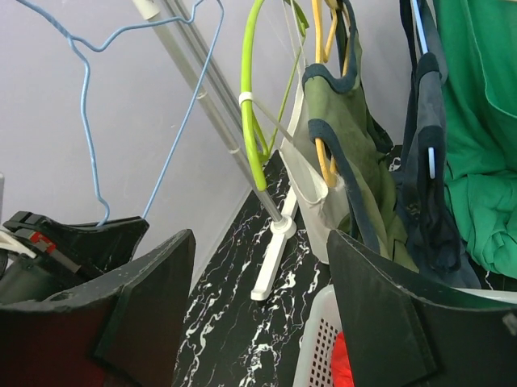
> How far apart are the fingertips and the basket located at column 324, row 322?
~15.0 inches
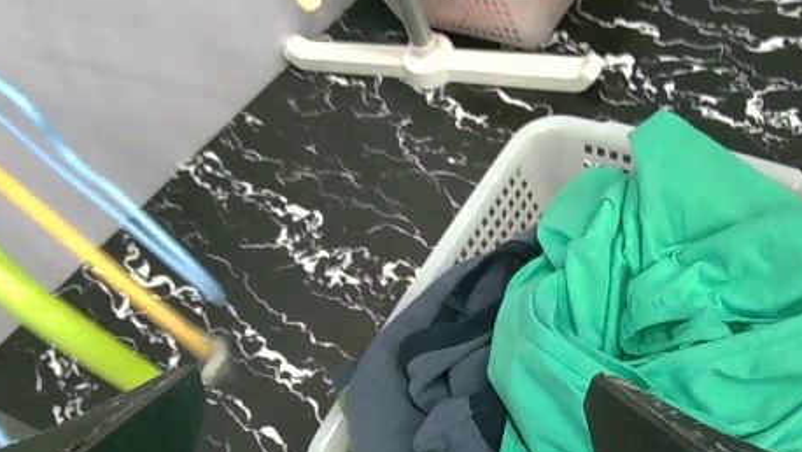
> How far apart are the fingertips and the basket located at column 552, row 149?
~17.3 inches
